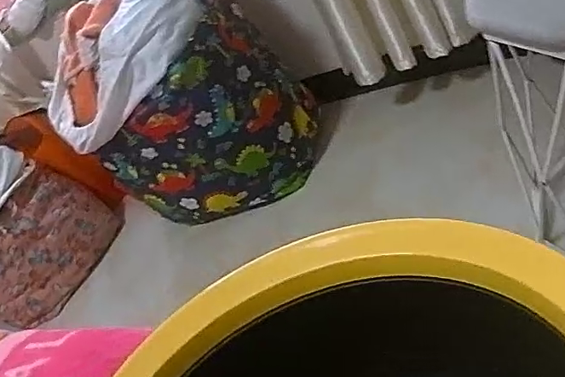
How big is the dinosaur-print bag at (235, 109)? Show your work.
Actual size ≈ 49.9 cm
Edges: (169, 218), (272, 51)
Apparent size = √((272 − 169)² + (218 − 51)²) = 196 px
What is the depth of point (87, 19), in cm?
106.8
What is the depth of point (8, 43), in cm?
157.8
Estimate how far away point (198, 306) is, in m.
0.280
